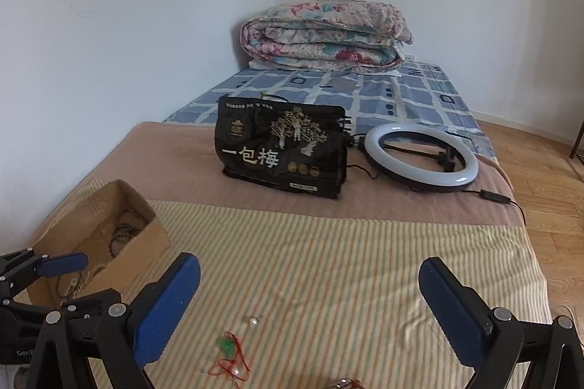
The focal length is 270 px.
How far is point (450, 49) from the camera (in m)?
1.26
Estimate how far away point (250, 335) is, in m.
0.26
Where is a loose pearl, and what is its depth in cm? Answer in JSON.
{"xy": [253, 320], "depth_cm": 27.1}
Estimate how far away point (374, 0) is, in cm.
121.9
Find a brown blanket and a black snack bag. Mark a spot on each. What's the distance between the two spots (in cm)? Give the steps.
Brown blanket: at (176, 154), depth ≈ 56.6 cm
Black snack bag: at (281, 150), depth ≈ 43.7 cm
Offset in the image plane ≈ 26.4 cm
Depth offset = 56.6 − 43.7 = 12.9 cm
Straight-line distance = √(offset in the image plane² + depth offset²) = √(26.4² + 12.9²) = 29.4 cm
